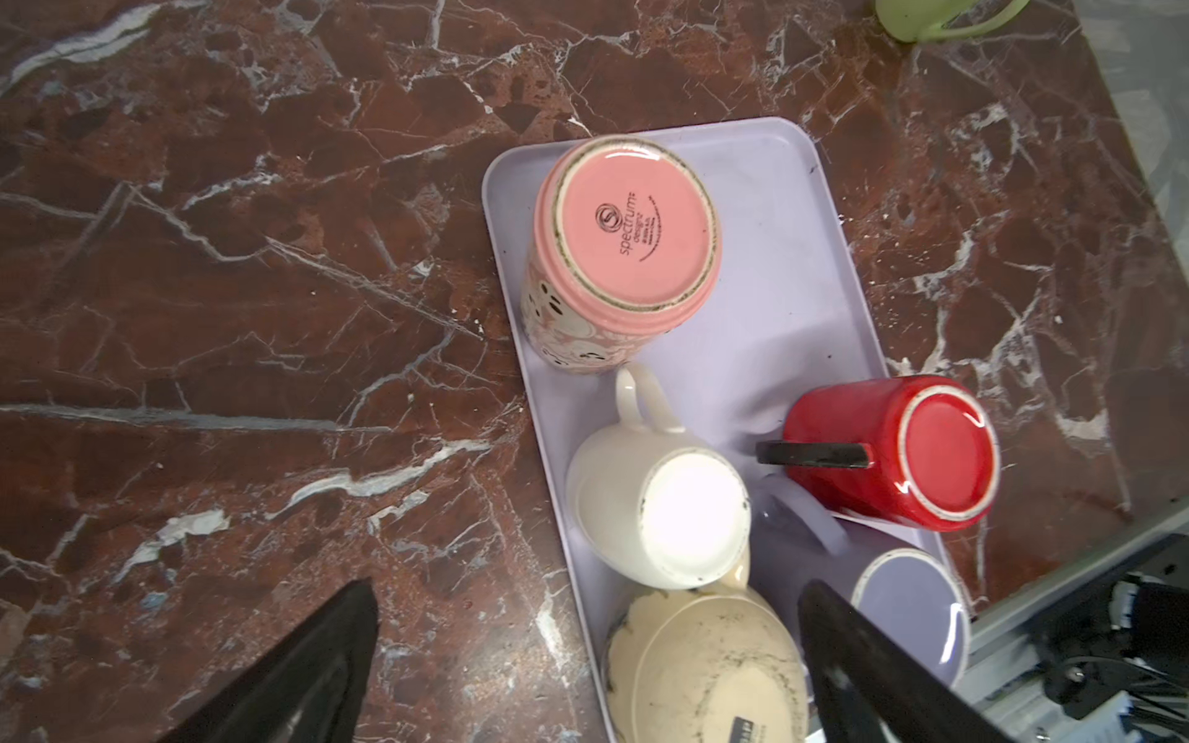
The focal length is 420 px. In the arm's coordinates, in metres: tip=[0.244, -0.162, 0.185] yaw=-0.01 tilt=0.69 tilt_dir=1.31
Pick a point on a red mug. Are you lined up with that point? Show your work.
Red mug: pixel (889, 447)
Spot straight below the gripper: (532, 514)
Error right in the image ≈ 0.187 m
Error up in the image ≈ 0.036 m
Image right, in the arm's axes = (cos(yaw), sin(yaw)) = (cos(-0.01), sin(-0.01)) = (1.000, -0.010)
Image up, in the arm's axes = (-sin(yaw), cos(yaw)) = (0.010, 1.000)
Move = error right × image right + error up × image up = 0.187 × (1.000, -0.010) + 0.036 × (0.010, 1.000) = (0.187, 0.034) m
Target = tip + move = (0.244, -0.162) + (0.187, 0.034) = (0.431, -0.128) m
Length of the move = √(0.187² + 0.034²) = 0.190 m
Lined up (within 0.02 m)? 0.190 ≥ 0.02, so no
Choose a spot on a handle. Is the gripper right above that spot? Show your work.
Handle: pixel (666, 424)
Spot straight below the gripper: (532, 514)
Error right in the image ≈ 0.057 m
Error up in the image ≈ 0.047 m
Image right, in the arm's axes = (cos(yaw), sin(yaw)) = (cos(-0.01), sin(-0.01)) = (1.000, -0.010)
Image up, in the arm's axes = (-sin(yaw), cos(yaw)) = (0.010, 1.000)
Move = error right × image right + error up × image up = 0.057 × (1.000, -0.010) + 0.047 × (0.010, 1.000) = (0.057, 0.046) m
Target = tip + move = (0.244, -0.162) + (0.057, 0.046) = (0.301, -0.116) m
Length of the move = √(0.057² + 0.046²) = 0.073 m
Lined up (within 0.02 m)? 0.073 ≥ 0.02, so no
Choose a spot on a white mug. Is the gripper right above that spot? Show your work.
White mug: pixel (654, 491)
Spot straight below the gripper: (532, 514)
Error right in the image ≈ 0.043 m
Error up in the image ≈ 0.018 m
Image right, in the arm's axes = (cos(yaw), sin(yaw)) = (cos(-0.01), sin(-0.01)) = (1.000, -0.010)
Image up, in the arm's axes = (-sin(yaw), cos(yaw)) = (0.010, 1.000)
Move = error right × image right + error up × image up = 0.043 × (1.000, -0.010) + 0.018 × (0.010, 1.000) = (0.043, 0.018) m
Target = tip + move = (0.244, -0.162) + (0.043, 0.018) = (0.287, -0.144) m
Length of the move = √(0.043² + 0.018²) = 0.047 m
Lined up (within 0.02 m)? 0.047 ≥ 0.02, so no
